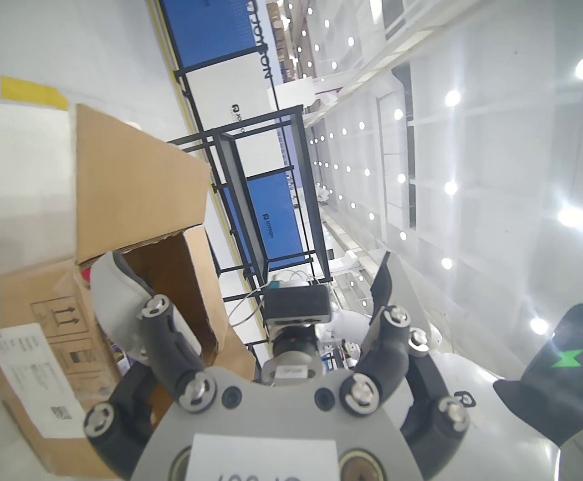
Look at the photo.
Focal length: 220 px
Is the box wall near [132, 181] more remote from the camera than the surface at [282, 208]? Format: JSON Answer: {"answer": false}
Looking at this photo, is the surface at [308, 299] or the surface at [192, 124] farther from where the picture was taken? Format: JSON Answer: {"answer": "surface at [192, 124]"}
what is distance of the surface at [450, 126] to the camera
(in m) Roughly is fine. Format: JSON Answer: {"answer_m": 3.6}
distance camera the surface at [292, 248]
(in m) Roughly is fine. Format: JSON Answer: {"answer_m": 3.5}
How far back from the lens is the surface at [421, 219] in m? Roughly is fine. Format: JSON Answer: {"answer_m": 4.7}
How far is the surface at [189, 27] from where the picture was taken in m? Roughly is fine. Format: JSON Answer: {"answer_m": 2.4}
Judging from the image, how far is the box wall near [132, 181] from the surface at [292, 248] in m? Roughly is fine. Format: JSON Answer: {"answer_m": 3.3}
